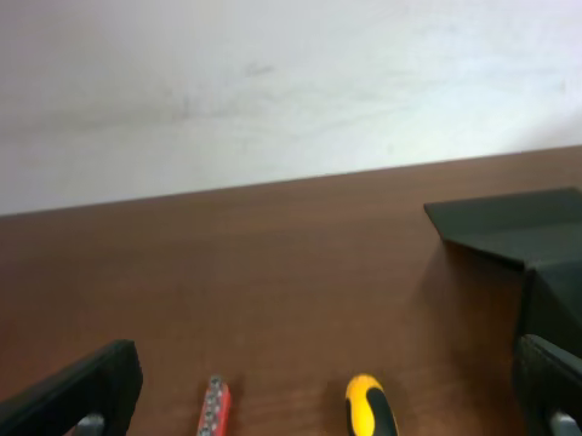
Prompt: closer to camera: the spot at pixel column 564, row 99 or the spot at pixel column 178, row 315?
Response: I'd say the spot at pixel column 178, row 315.

Prompt: Measure the straight-line distance from the spot at pixel column 95, row 172 to the spot at pixel column 564, row 99.
Response: My estimate is 29.4 inches.

Prompt: the depth at the spot at pixel column 95, row 172?
Response: I'd estimate 25.3 inches.

Prompt: Of the spot at pixel column 267, row 214 and the spot at pixel column 441, row 217, which has the smaller depth?
Response: The spot at pixel column 441, row 217 is nearer.

